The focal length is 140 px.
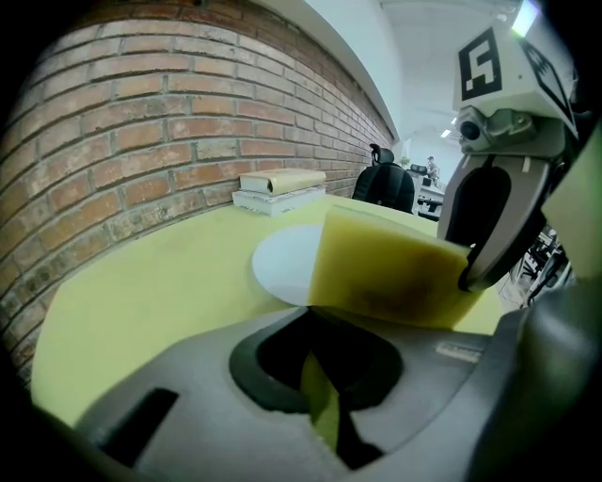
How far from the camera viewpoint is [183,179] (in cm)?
25.8

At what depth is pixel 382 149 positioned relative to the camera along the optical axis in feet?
3.159

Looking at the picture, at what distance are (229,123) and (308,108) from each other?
0.360m

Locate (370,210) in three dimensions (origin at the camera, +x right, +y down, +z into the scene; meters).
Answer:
(0.172, -0.076, 0.353)

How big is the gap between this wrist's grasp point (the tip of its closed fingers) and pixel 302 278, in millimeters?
40

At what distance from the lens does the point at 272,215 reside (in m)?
0.301

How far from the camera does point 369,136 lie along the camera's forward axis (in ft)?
3.474

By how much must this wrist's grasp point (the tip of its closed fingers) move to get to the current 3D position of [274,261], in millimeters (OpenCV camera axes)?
(-45, -27, 58)

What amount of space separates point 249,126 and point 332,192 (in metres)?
0.603

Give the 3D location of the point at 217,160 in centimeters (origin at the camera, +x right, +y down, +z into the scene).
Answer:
(-22.6, -20.4, 30.6)

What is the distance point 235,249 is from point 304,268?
0.109 m

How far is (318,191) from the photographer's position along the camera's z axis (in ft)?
1.363

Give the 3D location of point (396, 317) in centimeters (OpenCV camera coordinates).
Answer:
(7.7, 6.6, 9.8)

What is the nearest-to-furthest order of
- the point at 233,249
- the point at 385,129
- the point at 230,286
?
the point at 230,286 < the point at 233,249 < the point at 385,129

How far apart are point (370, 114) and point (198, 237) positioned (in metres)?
1.520

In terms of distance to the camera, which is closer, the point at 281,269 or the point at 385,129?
the point at 281,269

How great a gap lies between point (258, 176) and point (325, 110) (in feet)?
1.832

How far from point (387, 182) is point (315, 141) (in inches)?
15.21

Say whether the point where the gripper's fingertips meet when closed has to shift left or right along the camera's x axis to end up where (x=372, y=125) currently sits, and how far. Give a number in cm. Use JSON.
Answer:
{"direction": "right", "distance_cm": 61.7}

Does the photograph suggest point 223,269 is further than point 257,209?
No

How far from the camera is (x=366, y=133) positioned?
3.263 feet

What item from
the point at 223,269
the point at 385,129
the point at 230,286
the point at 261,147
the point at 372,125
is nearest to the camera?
the point at 230,286

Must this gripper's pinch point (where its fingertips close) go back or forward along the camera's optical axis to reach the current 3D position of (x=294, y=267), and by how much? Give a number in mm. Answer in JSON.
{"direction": "forward", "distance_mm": 52}

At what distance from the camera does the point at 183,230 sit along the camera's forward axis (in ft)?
0.802

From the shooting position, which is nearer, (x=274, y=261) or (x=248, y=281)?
(x=248, y=281)

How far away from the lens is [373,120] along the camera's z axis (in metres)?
1.059

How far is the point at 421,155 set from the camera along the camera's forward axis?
2404 mm
